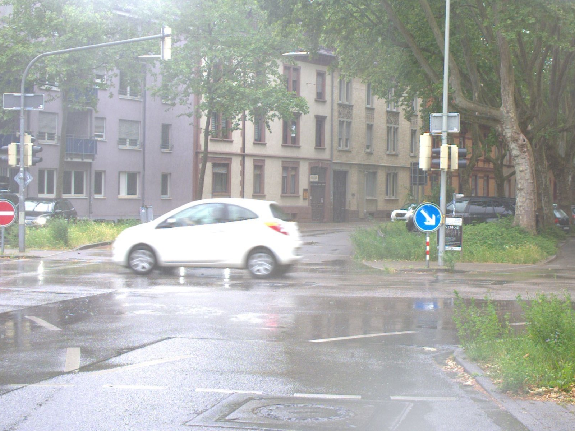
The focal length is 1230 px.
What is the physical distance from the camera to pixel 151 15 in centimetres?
5605

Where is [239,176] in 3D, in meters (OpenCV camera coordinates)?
(-2.96, -2.37, 76.02)

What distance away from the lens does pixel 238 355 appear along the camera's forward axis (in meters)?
11.3

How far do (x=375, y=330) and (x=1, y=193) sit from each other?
970 cm

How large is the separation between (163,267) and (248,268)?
1662 millimetres

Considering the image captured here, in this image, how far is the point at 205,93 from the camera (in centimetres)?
7282

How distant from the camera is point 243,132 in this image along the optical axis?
76151mm

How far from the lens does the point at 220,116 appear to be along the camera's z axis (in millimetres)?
66931

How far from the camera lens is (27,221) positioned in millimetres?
29845

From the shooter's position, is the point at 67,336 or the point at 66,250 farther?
the point at 66,250

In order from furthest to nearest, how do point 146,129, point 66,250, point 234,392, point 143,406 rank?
point 146,129, point 66,250, point 234,392, point 143,406

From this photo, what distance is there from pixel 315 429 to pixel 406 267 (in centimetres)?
2006

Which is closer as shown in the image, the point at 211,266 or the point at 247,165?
the point at 211,266

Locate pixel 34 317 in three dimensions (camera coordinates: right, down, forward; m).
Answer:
(-6.16, 2.47, 29.96)

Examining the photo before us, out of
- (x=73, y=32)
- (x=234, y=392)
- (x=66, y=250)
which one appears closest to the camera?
(x=234, y=392)

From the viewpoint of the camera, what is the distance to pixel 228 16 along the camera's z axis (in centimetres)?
6339

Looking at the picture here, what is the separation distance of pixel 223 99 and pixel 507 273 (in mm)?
41067

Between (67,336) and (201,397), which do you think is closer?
(201,397)

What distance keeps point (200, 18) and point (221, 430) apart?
194ft

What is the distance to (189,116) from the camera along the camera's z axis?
235 ft

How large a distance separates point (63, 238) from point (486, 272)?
13647 mm

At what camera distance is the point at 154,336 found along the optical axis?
12.5m

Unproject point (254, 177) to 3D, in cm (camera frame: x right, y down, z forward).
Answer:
(-204, -241, 7765)
